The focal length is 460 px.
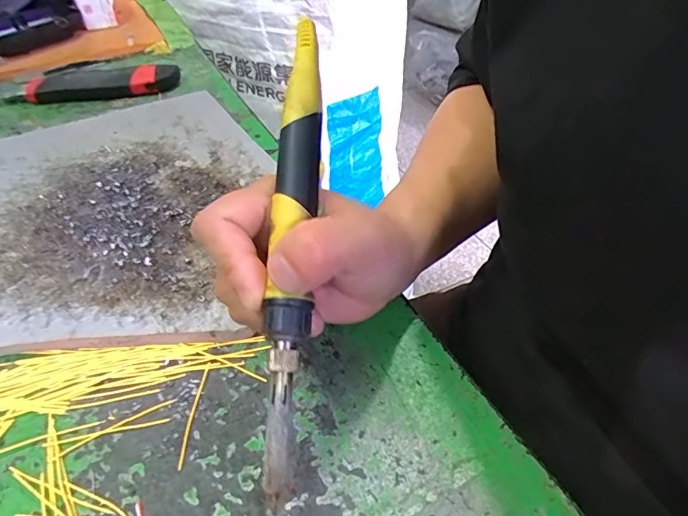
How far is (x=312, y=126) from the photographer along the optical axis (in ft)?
0.65

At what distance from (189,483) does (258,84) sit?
1.785ft

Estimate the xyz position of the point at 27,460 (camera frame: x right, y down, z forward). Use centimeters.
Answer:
(-13.8, 8.8, 20.1)

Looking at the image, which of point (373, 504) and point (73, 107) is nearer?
point (373, 504)

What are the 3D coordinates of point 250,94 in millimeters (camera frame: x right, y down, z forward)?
(-130, -229, 645)

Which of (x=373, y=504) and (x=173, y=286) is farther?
(x=173, y=286)

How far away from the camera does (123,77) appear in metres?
0.46

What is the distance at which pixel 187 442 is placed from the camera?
206 mm

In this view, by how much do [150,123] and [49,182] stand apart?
0.10 meters

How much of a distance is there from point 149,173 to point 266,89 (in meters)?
0.33

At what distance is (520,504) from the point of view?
0.18m

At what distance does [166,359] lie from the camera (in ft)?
0.78

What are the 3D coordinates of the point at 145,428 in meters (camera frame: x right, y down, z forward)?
(-0.090, 0.078, 0.211)

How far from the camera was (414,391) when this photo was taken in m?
0.22

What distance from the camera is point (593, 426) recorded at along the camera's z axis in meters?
0.22

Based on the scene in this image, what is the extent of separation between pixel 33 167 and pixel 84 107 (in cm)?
12.6

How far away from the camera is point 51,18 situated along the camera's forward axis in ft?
1.92

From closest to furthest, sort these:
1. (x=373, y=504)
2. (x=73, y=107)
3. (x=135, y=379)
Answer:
(x=373, y=504) → (x=135, y=379) → (x=73, y=107)

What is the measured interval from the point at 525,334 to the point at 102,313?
0.756 ft

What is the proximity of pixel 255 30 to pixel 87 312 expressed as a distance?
0.45 metres

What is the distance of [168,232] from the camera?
29.2 cm

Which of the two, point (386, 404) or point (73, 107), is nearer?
point (386, 404)

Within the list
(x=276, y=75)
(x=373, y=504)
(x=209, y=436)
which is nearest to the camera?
(x=373, y=504)
